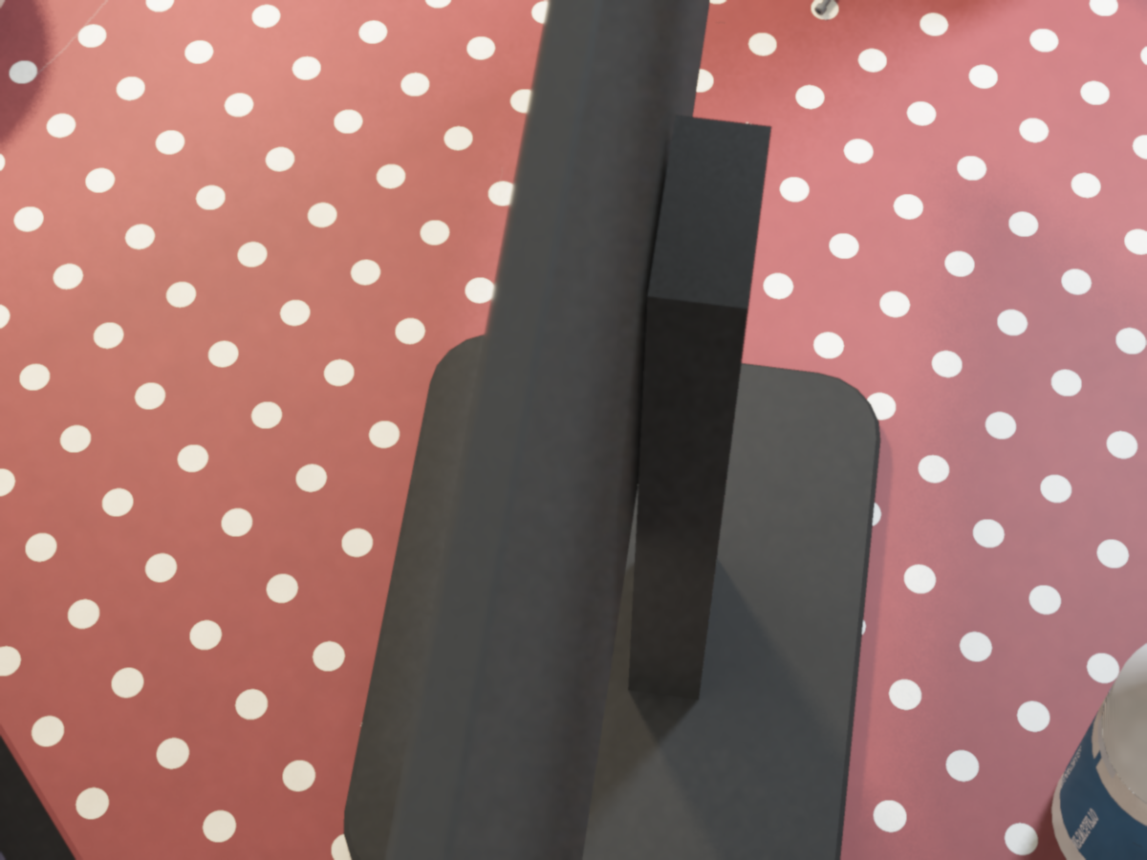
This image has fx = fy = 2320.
Prompt: Find the distance between the surface at (842, 530) and the surface at (833, 825).
Response: 11.1 centimeters

Prompt: I'd like the distance from the camera to the surface at (606, 816).
Response: 79.1 centimeters

Prompt: In this picture, how far from the camera is the surface at (1001, 724)?
Response: 81.6 centimeters

Prompt: From the camera, how far is the surface at (833, 825)?
Response: 78.9 centimeters

